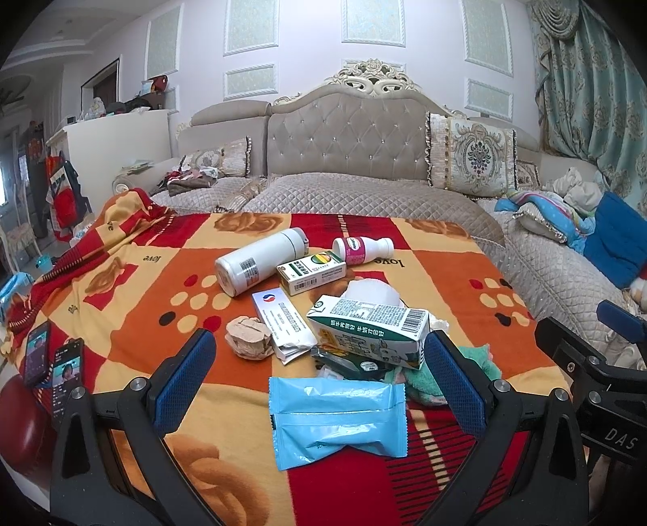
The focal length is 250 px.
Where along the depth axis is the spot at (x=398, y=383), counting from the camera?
The estimated depth of the spot at (x=398, y=383) from the camera is 20.1 centimeters.
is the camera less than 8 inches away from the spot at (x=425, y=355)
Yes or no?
yes
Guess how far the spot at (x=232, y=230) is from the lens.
In camera coordinates, the spot at (x=232, y=230) has a depth of 58.9 centimeters.
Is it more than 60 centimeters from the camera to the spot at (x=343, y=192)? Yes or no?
yes
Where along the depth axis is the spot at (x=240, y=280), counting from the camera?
The estimated depth of the spot at (x=240, y=280) from the camera is 35.1 centimeters.
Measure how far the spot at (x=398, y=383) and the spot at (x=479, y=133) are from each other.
The spot at (x=398, y=383) and the spot at (x=479, y=133) sit about 166.8 centimeters from each other.
